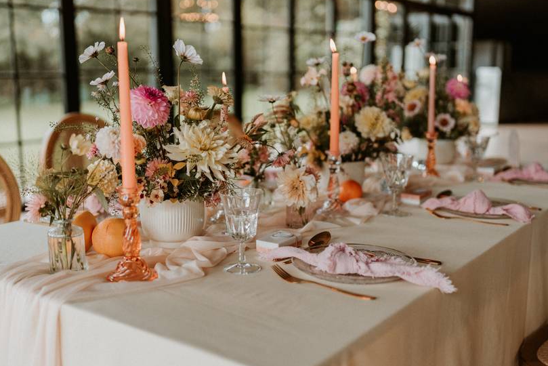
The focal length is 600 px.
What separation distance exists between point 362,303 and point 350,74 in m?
1.20

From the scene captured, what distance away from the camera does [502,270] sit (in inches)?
54.3

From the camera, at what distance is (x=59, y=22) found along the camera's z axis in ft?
12.0

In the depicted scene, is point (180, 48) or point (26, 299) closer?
point (26, 299)

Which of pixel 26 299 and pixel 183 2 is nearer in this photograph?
pixel 26 299

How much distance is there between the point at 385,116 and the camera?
1866 millimetres

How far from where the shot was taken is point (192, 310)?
3.07ft

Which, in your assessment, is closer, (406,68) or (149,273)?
(149,273)

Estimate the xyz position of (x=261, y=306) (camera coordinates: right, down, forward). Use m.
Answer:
(-0.02, 0.20, 0.95)

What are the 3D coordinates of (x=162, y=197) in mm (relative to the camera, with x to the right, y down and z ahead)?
(-226, 30, 1223)

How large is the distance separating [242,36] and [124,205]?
13.7 feet

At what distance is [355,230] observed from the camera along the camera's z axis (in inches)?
58.8

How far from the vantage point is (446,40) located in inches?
343

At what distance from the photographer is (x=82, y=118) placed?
7.76 feet

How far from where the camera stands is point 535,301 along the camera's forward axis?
163 centimetres

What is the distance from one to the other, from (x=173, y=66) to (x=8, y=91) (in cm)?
126

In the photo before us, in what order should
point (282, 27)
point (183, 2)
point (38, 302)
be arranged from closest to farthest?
point (38, 302) < point (183, 2) < point (282, 27)

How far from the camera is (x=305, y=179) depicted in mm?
1414

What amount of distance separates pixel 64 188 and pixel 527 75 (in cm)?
1355

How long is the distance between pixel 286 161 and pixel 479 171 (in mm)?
1195

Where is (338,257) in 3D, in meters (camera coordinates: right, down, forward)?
(0.12, 0.14, 1.10)

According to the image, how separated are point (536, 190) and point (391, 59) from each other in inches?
224

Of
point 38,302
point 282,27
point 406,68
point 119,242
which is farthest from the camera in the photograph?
point 406,68
